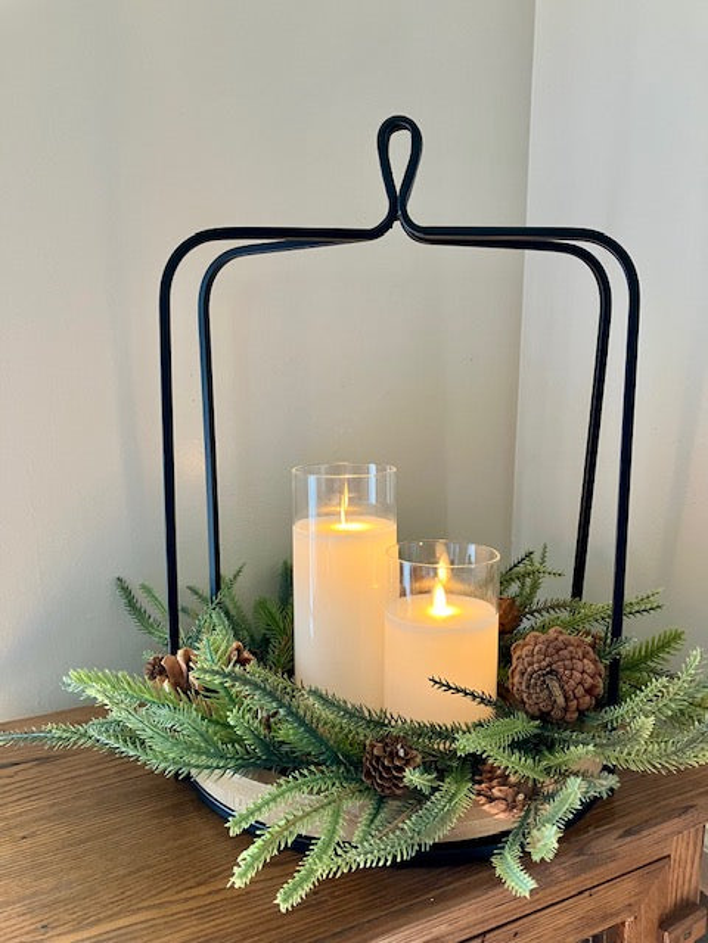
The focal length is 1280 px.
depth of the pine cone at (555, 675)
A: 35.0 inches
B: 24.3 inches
A
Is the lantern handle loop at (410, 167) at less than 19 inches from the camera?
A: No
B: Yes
A
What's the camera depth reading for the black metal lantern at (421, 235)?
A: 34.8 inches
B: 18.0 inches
A
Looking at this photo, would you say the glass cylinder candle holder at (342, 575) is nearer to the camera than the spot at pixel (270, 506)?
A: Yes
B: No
A
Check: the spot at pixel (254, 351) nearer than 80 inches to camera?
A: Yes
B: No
A
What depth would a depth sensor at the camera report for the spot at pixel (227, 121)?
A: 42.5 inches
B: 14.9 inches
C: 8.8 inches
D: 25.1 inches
A
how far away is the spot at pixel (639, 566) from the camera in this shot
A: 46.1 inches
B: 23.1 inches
A
